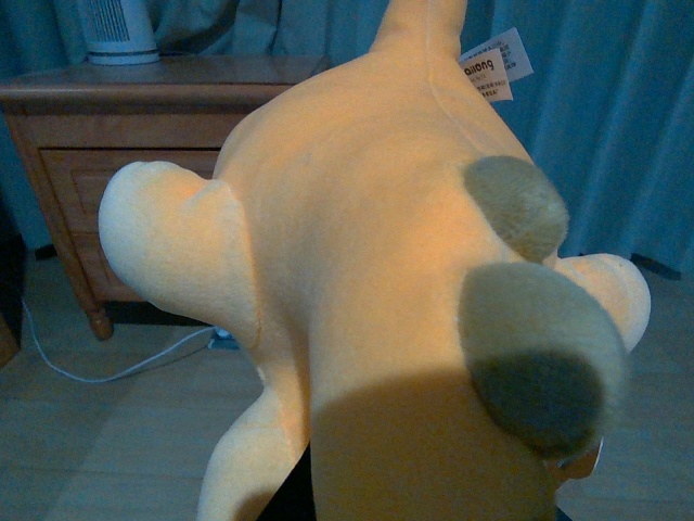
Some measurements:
Work out how far point [26, 140] is from the camera's viewpoint.
67.4 centimeters

Work out how far point [537, 179] is from the camera's viewpoint.
6.8 centimeters

Work out how far point [277, 179] is from the camera's viewpoint.
10.1 centimeters

Work out how far point [34, 441] is from the camera's viewpoint.
69.0 centimeters

Work out how far point [322, 106] is from the camera's viewpoint.
11.0 centimeters

Work out how far point [150, 259] is from the camera's viewpoint.
11.0 centimeters

